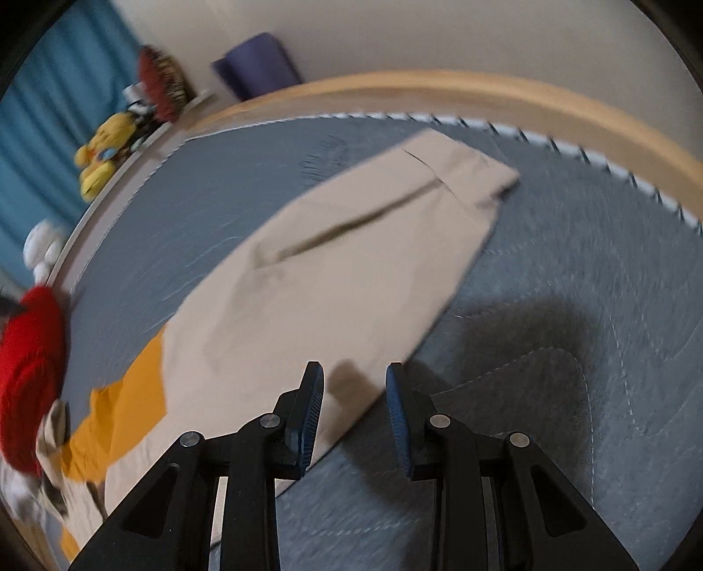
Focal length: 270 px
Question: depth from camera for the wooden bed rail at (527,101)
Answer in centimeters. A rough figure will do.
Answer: About 16 cm.

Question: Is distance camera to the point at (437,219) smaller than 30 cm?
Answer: Yes

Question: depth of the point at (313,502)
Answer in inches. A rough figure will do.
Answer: 5 in, roughly.

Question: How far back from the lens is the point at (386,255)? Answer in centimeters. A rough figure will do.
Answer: Its depth is about 17 cm.

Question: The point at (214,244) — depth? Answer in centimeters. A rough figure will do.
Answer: The depth is 28 cm.

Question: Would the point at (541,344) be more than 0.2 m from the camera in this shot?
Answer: No

